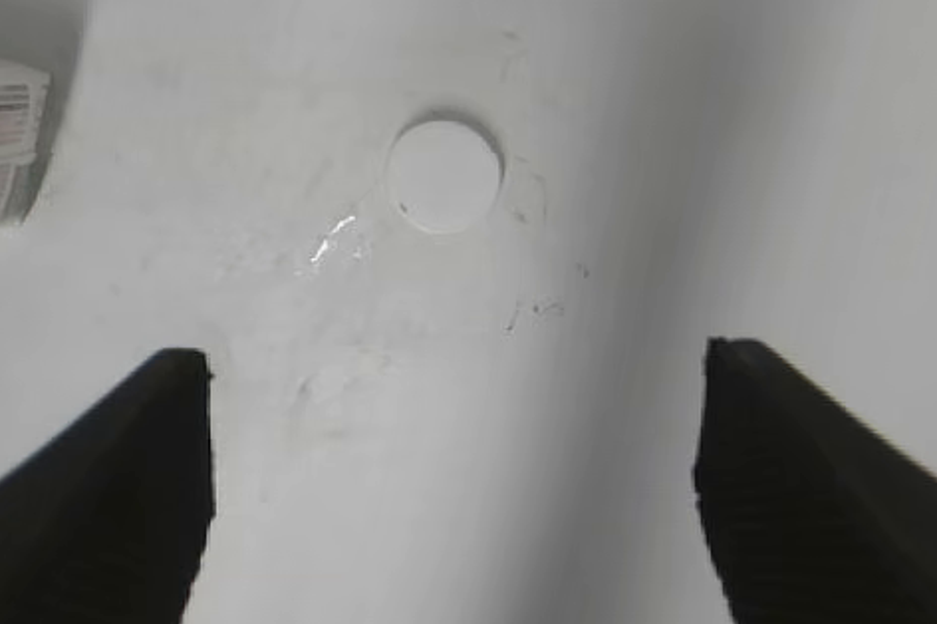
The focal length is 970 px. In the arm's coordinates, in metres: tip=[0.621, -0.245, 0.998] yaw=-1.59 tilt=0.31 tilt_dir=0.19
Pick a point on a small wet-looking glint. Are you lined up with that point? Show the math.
Small wet-looking glint: pixel (324, 247)
Spot straight below the gripper: (488, 211)
Gap right in the picture ≈ -0.056 m
Gap up in the picture ≈ -0.013 m
Picture right, in the arm's axes = (cos(yaw), sin(yaw)) = (cos(-1.59), sin(-1.59)) = (-0.019, -1.000)
Picture up, in the arm's axes = (-sin(yaw), cos(yaw)) = (1.000, -0.019)
Move = gap right × picture right + gap up × picture up = -0.056 × (-0.019, -1.000) + (-0.013) × (1.000, -0.019) = (-0.012, 0.056) m
Target = tip + move = (0.621, -0.245) + (-0.012, 0.056) = (0.609, -0.189) m
Distance to move = √((-0.012)² + 0.056²) = 0.057 m
Lined up (within 0.02 m)? 0.057 ≥ 0.02, so no
